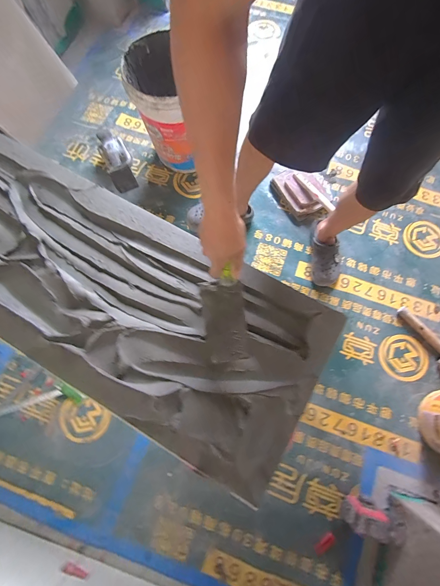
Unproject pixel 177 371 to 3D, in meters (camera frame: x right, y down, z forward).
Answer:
(-0.087, 0.171, 0.577)

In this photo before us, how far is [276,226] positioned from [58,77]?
3.960 feet

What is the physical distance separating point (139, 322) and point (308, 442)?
691mm

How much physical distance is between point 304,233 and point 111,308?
769 millimetres

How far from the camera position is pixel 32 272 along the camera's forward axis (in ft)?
2.205

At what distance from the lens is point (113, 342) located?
0.610 meters

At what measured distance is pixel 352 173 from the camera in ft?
3.570

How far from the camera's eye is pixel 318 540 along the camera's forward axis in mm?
764

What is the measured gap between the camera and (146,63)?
92.0 cm

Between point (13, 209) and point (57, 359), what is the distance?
0.427 metres

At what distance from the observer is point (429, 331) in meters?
0.878

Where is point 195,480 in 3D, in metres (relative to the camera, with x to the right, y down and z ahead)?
(-0.074, 0.628, 0.877)

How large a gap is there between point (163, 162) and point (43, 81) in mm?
646

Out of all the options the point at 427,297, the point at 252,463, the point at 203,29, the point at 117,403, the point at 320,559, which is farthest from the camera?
the point at 427,297

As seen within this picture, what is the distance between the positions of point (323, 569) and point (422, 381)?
65.1 centimetres

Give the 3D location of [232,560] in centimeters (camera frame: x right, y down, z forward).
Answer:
(4.2, 80.3, 77.6)

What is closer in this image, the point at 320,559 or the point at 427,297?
the point at 320,559

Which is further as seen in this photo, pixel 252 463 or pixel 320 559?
pixel 320 559

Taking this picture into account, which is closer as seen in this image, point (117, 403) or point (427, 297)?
point (117, 403)

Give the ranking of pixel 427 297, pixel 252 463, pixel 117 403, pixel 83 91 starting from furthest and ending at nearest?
pixel 83 91 > pixel 427 297 > pixel 117 403 > pixel 252 463

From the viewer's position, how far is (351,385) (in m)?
0.873

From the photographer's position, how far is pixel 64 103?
50.27 inches

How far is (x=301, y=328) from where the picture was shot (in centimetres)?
58.3
